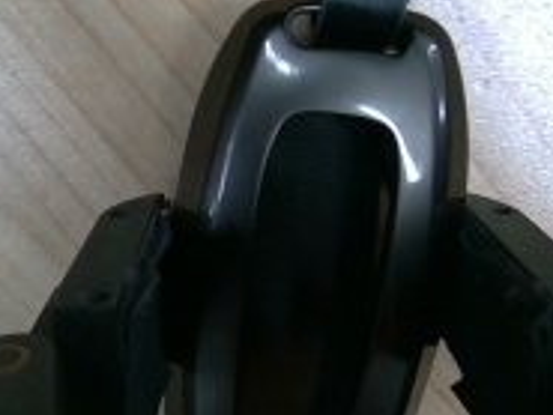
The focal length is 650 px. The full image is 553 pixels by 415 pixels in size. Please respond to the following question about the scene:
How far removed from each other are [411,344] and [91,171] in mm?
58

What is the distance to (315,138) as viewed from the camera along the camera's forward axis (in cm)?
7.4

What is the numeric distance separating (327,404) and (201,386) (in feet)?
0.053

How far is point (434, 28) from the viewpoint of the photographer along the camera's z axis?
0.076 metres

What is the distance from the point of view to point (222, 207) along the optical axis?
7.4cm

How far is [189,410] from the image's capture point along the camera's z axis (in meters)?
0.081

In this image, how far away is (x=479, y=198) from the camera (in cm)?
8.7

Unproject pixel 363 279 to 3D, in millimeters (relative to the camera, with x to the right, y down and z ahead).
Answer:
(10, 9, 78)

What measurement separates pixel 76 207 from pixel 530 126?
0.245 ft

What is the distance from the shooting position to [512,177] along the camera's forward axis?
10.7 cm

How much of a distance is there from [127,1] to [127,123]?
0.062 ft

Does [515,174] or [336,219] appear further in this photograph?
[515,174]

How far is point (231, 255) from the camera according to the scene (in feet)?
0.247

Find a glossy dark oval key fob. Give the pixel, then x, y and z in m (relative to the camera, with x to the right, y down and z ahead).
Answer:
(309, 282), at (0.004, 0.009, 0.078)

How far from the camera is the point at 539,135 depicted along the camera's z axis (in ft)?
0.343

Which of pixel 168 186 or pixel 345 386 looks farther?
pixel 168 186

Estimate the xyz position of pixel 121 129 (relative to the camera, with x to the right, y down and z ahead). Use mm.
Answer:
(-25, -13, 104)
